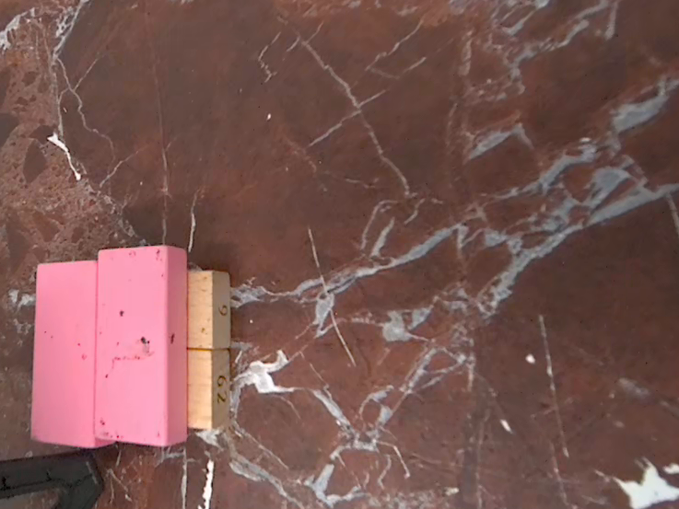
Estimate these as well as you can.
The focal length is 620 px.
the spot at (216,139) camera depth = 9.0 inches
the spot at (159,249) z-depth = 7.9 inches
the spot at (525,415) z-depth = 7.7 inches
estimated depth of the spot at (471,40) = 8.2 inches
the spot at (624,61) depth = 7.8 inches
the spot at (291,318) depth from viewpoint = 8.5 inches
